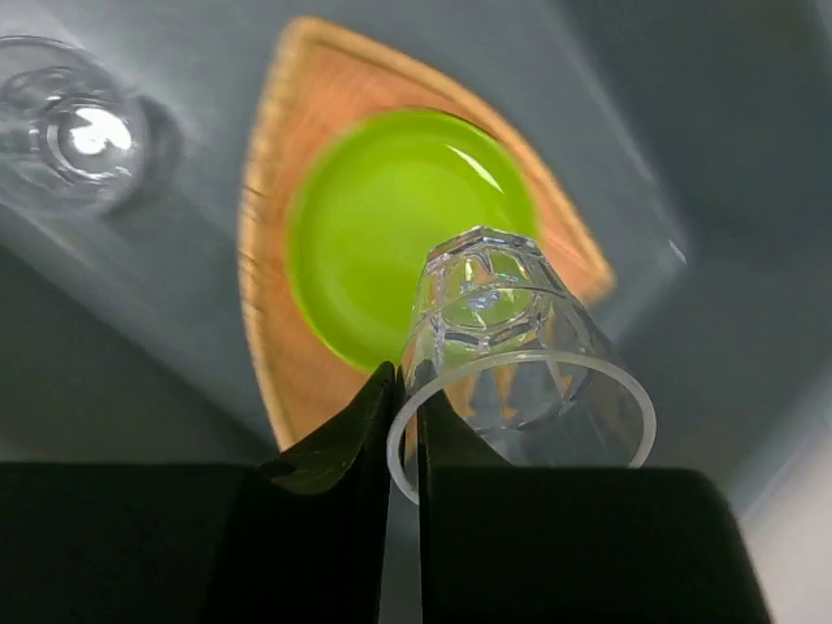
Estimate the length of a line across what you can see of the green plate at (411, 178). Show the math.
True size ~ 15.0 cm
Edge pixels: (302, 311), (489, 137)
Apparent size = sqrt((489 - 302)**2 + (311 - 137)**2) = 255 px
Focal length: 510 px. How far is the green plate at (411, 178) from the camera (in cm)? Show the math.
Distance = focal length * true size / apparent size = 510 * 15.0 / 255 = 30.0 cm
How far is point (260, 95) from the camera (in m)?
0.281
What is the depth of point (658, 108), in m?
0.313
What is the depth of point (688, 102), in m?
0.291
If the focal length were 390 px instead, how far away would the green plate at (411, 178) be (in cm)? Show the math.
Distance = focal length * true size / apparent size = 390 * 15.0 / 255 = 22.9 cm
